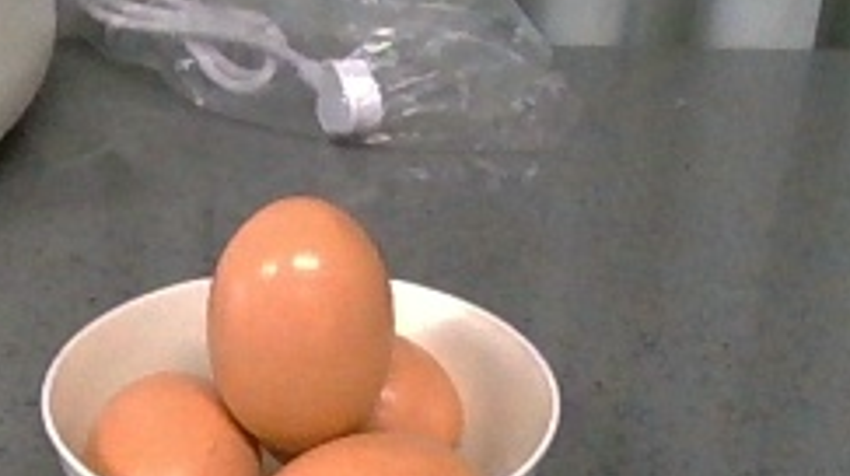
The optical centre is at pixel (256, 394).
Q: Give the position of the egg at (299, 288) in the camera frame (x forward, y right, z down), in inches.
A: (11.9, 0.3, -0.9)
